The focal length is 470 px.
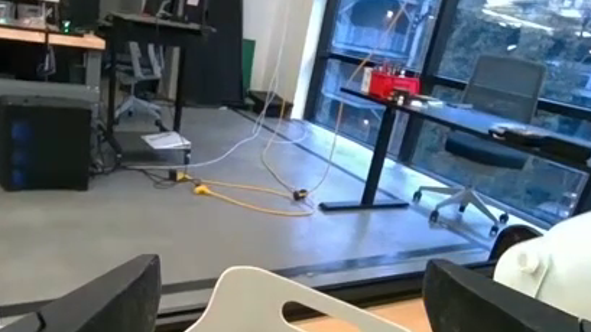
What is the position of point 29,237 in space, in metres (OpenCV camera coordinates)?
(-1.236, 0.331, 2.034)

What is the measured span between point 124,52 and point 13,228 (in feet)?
6.46

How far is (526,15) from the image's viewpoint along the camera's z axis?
376.0cm

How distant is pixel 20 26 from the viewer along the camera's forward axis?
2.33 meters

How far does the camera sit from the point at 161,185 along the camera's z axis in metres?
2.94

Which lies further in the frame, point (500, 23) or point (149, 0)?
point (500, 23)

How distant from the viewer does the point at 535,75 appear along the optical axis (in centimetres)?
333.8

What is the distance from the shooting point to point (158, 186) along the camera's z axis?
9.607 feet

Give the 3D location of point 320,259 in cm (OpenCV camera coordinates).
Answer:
(12.1, 48.8, 243.9)

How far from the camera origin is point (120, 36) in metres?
3.15

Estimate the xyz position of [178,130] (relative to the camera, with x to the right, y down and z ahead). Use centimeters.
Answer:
(-101.5, -30.2, 397.2)

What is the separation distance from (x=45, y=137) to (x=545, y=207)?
332.1 centimetres

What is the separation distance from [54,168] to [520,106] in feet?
9.90

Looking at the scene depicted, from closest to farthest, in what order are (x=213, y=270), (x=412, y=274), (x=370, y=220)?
(x=412, y=274) → (x=213, y=270) → (x=370, y=220)

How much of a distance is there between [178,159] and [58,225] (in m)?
1.36

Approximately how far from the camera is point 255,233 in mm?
2561

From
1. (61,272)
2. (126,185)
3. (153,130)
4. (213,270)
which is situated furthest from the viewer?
(153,130)

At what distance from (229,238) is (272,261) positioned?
0.29 meters

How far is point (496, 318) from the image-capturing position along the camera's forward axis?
0.267 feet

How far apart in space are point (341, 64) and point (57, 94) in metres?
3.22

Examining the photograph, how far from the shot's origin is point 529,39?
374.8cm

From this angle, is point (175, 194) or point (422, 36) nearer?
point (175, 194)
